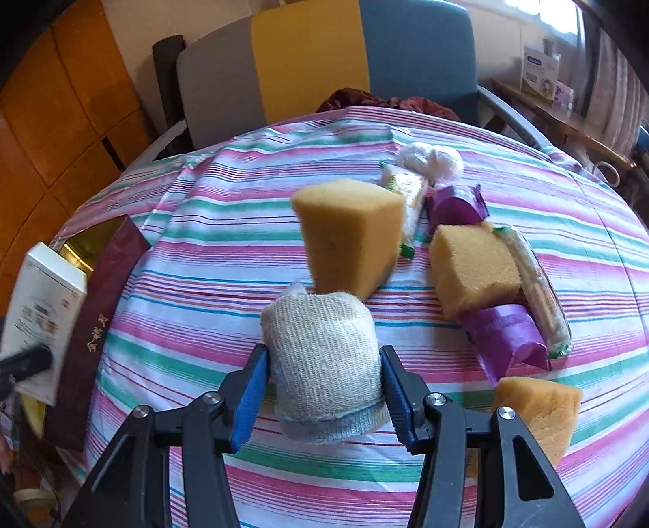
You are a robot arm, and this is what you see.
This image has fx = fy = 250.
Which object has the greater depth, the spot at <299, 363> or the spot at <244, 254>? the spot at <244, 254>
Could you check which is nearer to the camera, the spot at <285, 444> or the spot at <241, 154>? the spot at <285, 444>
How far back from the lens is the spot at <162, 260>? approximately 22.7 centimeters
does the camera sit more than 30 centimeters from the spot at <331, 257>
Yes or no? no
How far back from the lens is the spot at <199, 387>? approximately 15.3 centimeters
How far is the spot at <299, 363> away from the spot at <244, 254>? approximately 14.5 centimeters
